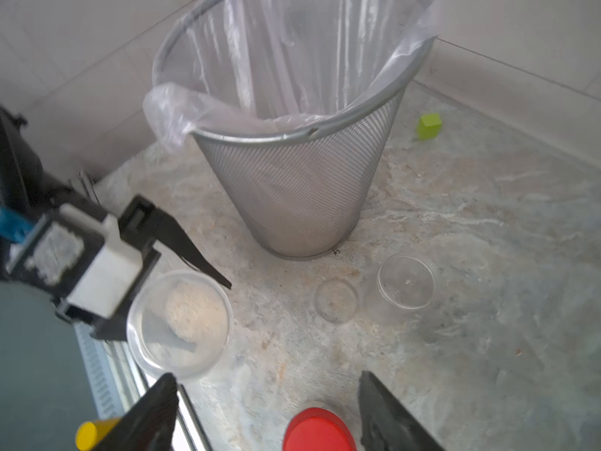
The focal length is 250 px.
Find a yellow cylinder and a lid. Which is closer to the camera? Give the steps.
Yellow cylinder: at (92, 431), depth ≈ 34.0 cm
Lid: at (318, 431), depth ≈ 23.6 cm
Depths: 23.6 < 34.0
Closer: lid
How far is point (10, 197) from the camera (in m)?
0.124
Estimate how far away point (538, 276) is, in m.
0.361
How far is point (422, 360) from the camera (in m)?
0.349
